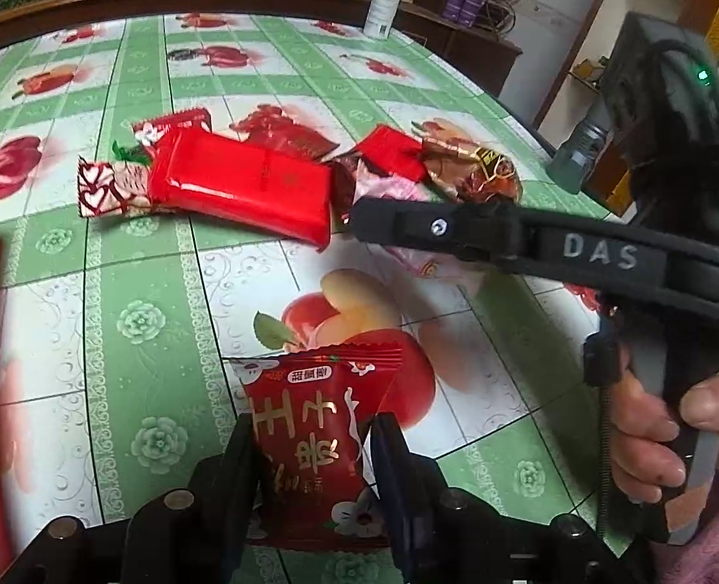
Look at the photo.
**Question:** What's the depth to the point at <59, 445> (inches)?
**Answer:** Around 4.5 inches

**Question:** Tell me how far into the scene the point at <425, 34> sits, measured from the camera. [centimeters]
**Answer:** Around 126.9 centimeters

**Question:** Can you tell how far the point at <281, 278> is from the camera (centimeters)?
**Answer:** Around 20.0 centimeters

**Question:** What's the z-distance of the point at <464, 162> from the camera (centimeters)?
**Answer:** Around 27.1 centimeters

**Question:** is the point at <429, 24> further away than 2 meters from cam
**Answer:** No

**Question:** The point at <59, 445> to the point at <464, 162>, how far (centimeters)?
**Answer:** Around 29.0 centimeters

